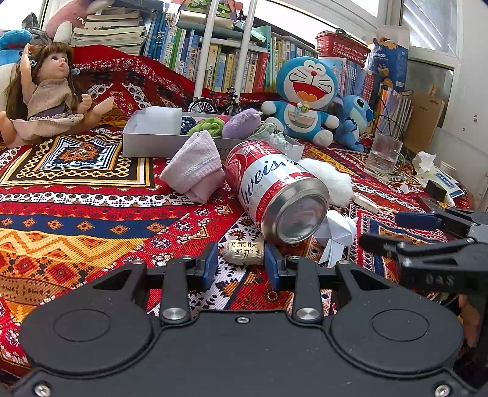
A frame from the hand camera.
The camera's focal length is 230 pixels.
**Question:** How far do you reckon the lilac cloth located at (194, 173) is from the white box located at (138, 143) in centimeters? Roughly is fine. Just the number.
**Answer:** 12

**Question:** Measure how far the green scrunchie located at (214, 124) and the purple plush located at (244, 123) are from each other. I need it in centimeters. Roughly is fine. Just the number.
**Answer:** 5

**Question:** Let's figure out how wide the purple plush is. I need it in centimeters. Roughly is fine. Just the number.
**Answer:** 4

